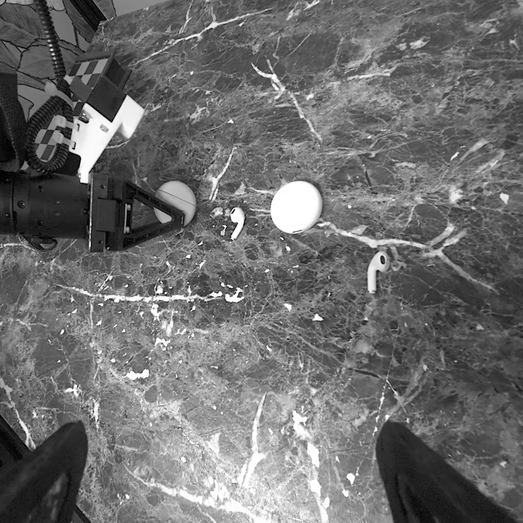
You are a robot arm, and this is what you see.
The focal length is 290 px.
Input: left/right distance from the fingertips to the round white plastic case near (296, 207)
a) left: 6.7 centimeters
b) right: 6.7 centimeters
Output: b
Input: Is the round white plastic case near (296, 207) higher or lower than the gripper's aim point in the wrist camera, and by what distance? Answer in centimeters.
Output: up: 1.2 centimeters
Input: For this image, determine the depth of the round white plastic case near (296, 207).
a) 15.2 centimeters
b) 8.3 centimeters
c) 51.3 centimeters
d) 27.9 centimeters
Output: d
